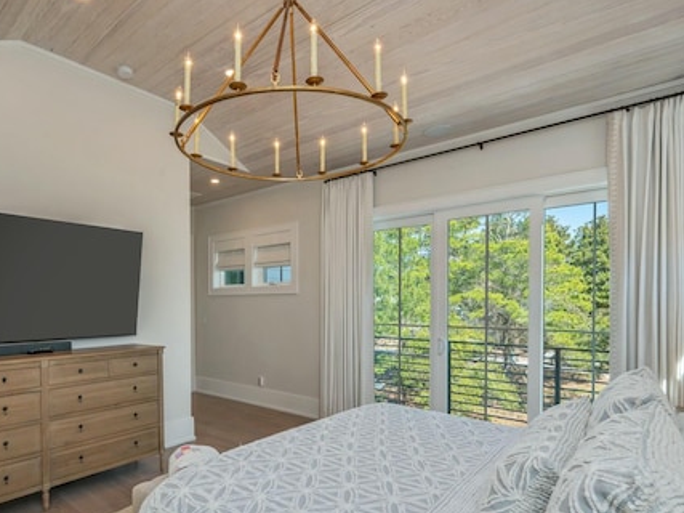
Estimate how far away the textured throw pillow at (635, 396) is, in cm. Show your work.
Endpoints: (588, 421), (674, 408)
True span ≈ 32.3 cm
Span in the image = √((674 − 588)² + (421 − 408)²) = 87 px
Focal length ≈ 430 px
Depth = focal length × true span / span in the image = 430 × 32.3 / 87 = 159.6 cm
